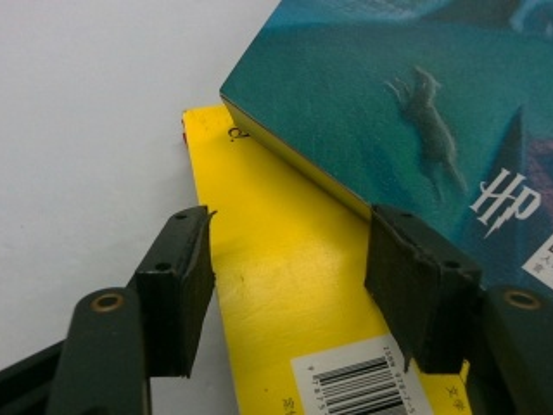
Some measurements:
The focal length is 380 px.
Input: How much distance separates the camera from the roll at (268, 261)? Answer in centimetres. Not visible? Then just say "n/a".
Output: n/a
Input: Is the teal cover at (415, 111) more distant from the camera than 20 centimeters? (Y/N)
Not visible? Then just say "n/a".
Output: N
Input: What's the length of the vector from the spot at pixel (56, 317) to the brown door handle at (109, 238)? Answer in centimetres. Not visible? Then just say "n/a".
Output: n/a
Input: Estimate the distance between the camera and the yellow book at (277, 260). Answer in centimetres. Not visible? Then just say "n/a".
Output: 11.0 centimeters
